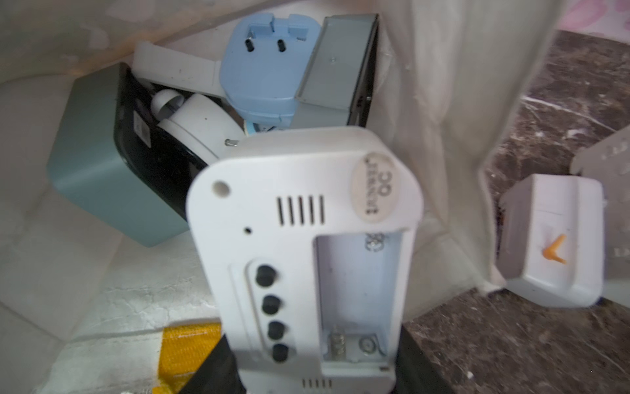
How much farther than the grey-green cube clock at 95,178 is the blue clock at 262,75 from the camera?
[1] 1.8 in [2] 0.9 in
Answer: [1]
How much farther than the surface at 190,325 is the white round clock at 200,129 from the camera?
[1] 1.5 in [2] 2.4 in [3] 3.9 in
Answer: [1]
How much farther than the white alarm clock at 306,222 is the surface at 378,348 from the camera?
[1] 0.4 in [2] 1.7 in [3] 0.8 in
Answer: [3]
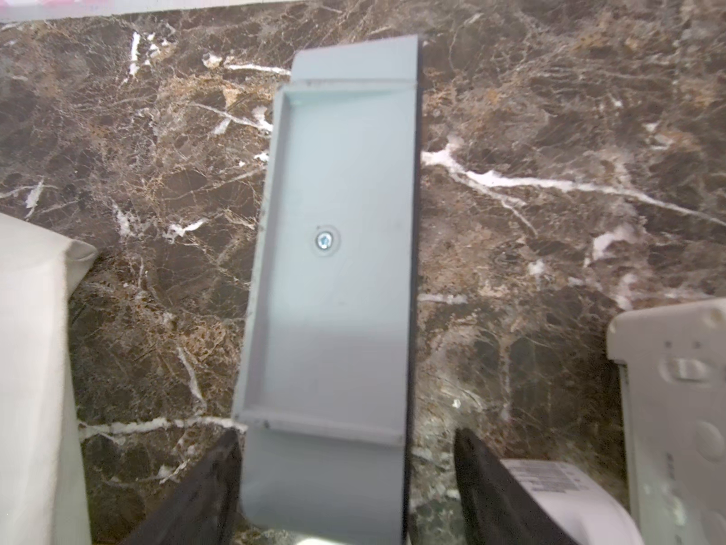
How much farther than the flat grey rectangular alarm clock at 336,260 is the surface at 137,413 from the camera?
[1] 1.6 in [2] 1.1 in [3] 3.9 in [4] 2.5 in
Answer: [3]
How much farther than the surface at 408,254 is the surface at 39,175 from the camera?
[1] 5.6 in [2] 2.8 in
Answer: [1]
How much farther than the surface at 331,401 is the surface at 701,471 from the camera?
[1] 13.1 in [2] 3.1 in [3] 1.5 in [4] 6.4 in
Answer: [3]
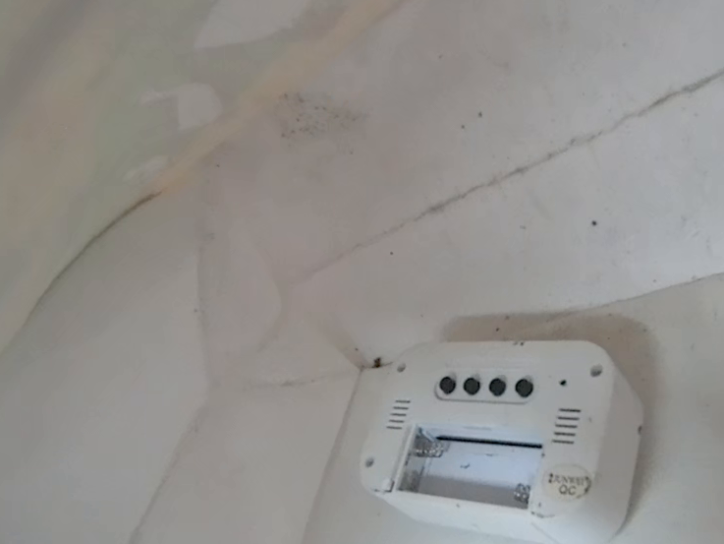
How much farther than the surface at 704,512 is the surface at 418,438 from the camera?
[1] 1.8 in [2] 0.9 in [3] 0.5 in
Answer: [1]
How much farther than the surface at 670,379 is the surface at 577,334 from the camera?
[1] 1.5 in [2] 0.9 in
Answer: [1]
